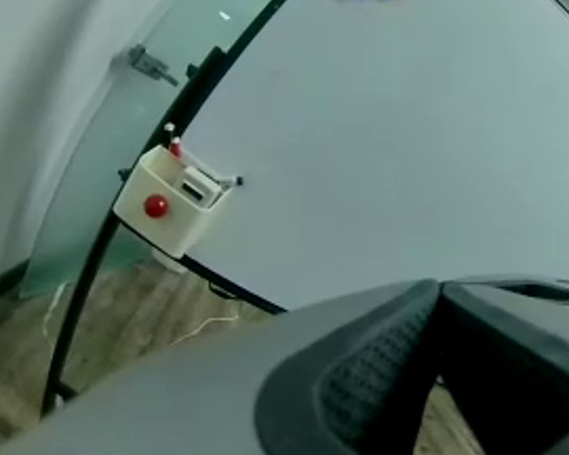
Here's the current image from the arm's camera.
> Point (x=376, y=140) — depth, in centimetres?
51.2 centimetres
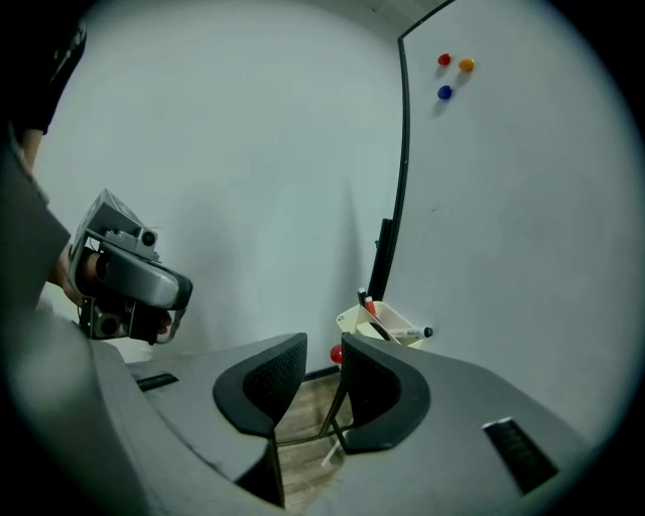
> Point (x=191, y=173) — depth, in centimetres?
44.2 centimetres
